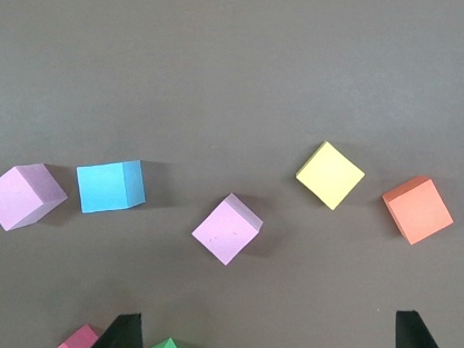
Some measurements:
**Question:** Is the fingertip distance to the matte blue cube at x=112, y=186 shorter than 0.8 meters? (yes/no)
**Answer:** yes

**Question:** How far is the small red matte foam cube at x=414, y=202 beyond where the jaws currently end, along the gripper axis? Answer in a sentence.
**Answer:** The approach-axis offset between the TCP and the small red matte foam cube at x=414, y=202 is 0.366 meters.

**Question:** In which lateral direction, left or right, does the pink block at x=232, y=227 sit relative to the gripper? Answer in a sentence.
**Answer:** The side of the gripper that the pink block at x=232, y=227 is on is the left.

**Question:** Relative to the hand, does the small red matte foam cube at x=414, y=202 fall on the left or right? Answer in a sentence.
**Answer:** Aligning the TCP with the small red matte foam cube at x=414, y=202 requires a shift to the right.

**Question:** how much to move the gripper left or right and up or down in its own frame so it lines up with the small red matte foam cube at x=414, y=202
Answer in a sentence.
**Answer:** In the gripper's frame, pointing the fingers straight at the small red matte foam cube at x=414, y=202 calls for a shift of 0.159 meters to the right and 0.032 meters down.

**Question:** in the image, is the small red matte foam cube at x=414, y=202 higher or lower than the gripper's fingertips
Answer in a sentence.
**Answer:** In the image, the small red matte foam cube at x=414, y=202 appears higher than the gripper's fingertips.

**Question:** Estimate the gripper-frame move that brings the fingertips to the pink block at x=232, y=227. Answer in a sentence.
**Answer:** In the end effector's own frame, reaching the pink block at x=232, y=227 takes a move of 0.068 meters to the left, 0.063 meters down and 0.368 meters forward.

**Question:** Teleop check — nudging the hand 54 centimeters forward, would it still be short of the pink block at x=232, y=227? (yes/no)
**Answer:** no

